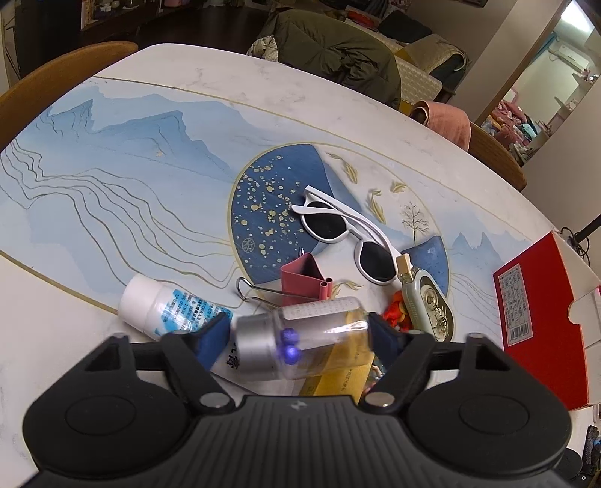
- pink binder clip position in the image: 304,280
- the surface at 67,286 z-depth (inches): 6
